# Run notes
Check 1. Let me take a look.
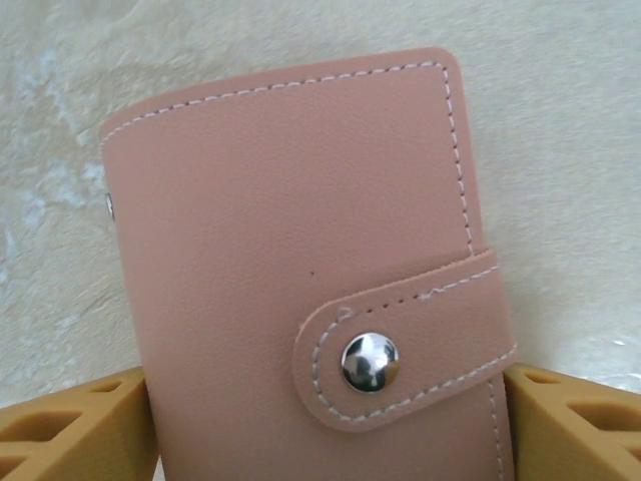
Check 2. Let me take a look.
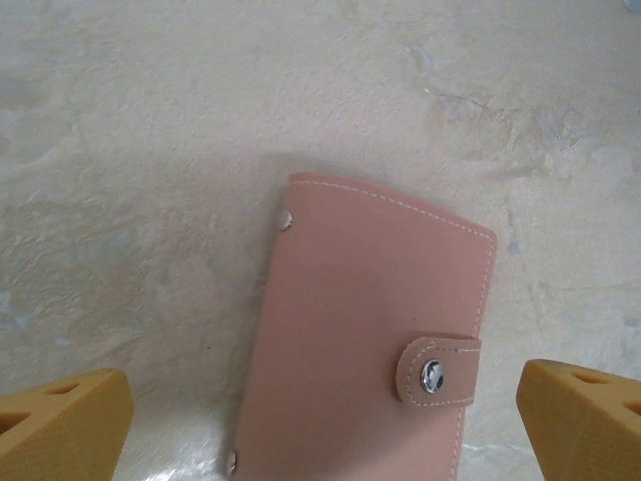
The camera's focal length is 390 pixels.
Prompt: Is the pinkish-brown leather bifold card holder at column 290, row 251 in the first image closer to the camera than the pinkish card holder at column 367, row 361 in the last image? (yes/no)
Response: yes

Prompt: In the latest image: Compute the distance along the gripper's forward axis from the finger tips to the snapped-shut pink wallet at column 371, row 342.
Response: 2.2 centimetres

